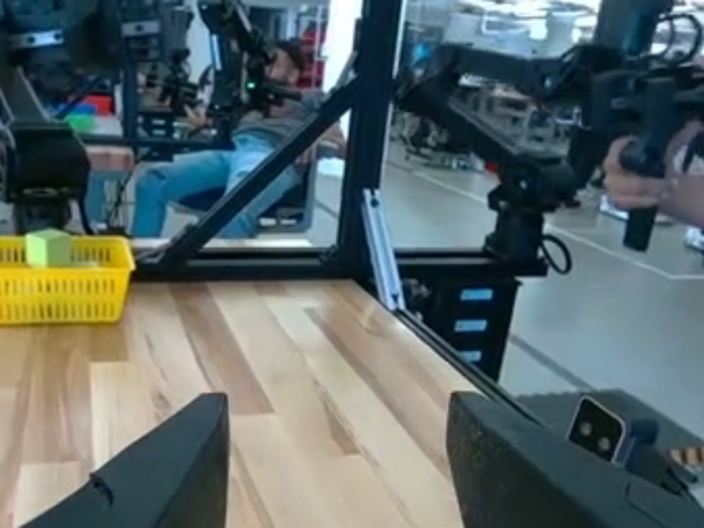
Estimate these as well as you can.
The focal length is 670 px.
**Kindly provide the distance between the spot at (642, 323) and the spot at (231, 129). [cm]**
approximately 272.1 centimeters

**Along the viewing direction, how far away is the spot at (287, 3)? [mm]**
approximately 3750 millimeters

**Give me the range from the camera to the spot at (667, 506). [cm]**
approximately 7.0 centimeters

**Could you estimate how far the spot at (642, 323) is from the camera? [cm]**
approximately 375.4 centimeters

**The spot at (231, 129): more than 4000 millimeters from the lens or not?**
nope

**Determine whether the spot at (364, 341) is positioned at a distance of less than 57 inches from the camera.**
yep

